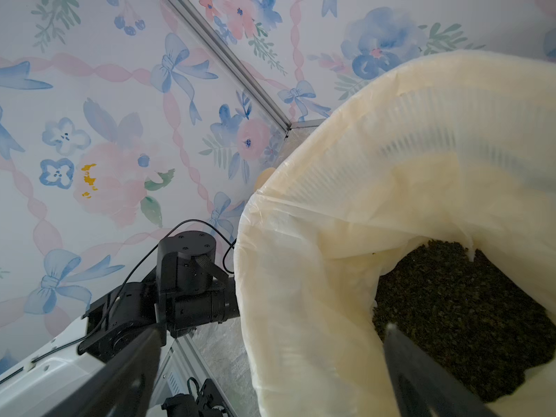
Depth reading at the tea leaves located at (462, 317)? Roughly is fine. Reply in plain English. Roughly 30 centimeters from the viewpoint.
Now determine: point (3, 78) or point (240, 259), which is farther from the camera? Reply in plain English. Point (3, 78).
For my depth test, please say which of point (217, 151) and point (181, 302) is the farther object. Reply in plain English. Point (217, 151), by depth.
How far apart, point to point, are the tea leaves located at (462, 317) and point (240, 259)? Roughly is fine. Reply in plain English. I get 30 centimeters.
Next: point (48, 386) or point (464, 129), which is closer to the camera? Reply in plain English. Pretty sure it's point (464, 129).
